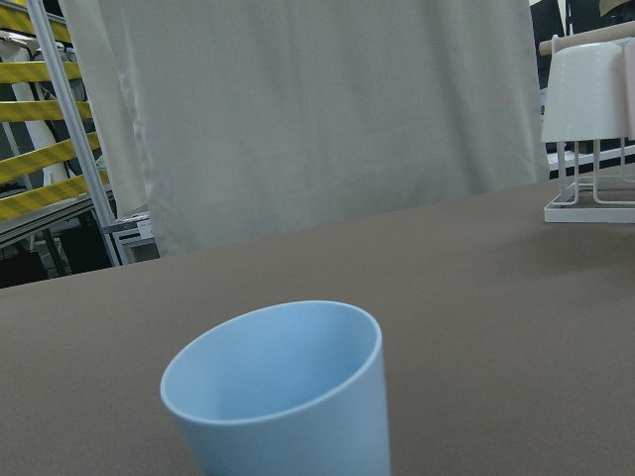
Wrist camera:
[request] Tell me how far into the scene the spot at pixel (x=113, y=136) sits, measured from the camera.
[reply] 137.5 cm
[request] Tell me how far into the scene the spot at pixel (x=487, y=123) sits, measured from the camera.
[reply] 114.1 cm
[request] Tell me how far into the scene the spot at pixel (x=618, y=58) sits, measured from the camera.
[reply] 39.4 cm
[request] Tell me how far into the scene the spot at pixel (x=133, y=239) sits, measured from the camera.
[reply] 126.4 cm
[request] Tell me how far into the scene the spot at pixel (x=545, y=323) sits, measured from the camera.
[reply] 29.3 cm
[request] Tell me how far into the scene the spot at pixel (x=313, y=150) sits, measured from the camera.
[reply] 118.0 cm
